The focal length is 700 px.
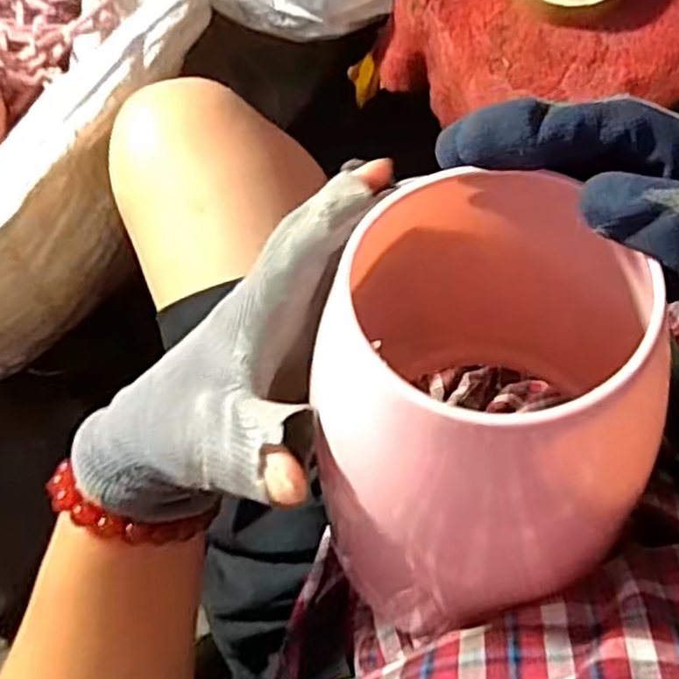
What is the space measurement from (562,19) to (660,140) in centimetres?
32.6

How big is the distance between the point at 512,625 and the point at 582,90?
1.211 ft

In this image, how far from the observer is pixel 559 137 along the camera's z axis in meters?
0.209

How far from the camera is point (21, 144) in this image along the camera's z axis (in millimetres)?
488

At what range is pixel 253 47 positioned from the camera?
84.3 centimetres

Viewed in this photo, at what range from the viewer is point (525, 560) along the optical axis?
0.845ft

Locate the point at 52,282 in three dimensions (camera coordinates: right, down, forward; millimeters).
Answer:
(-208, -51, 593)

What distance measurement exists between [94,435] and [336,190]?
138mm

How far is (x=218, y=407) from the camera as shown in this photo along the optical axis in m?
0.271

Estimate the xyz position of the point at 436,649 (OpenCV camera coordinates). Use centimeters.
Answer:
(3.8, 10.6, 26.3)

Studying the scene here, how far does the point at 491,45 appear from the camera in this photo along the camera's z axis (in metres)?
0.483

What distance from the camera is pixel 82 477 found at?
0.321 m

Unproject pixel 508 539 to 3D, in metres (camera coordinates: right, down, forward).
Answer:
(0.061, 0.068, 0.251)

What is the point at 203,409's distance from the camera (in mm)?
276

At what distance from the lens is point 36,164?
19.16 inches
